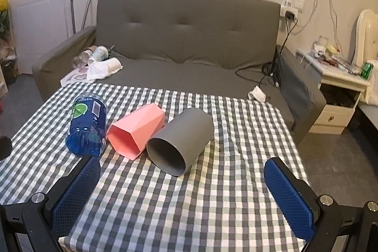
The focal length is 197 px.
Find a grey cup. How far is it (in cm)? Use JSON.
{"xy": [182, 141], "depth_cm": 26.2}
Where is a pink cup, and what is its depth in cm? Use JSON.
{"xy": [137, 130], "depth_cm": 28.9}
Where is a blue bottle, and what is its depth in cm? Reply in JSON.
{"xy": [87, 125], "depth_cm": 27.4}
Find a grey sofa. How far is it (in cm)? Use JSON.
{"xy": [183, 45], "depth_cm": 114.0}
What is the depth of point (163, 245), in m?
0.188
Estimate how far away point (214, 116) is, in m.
0.414
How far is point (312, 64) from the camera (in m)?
1.001
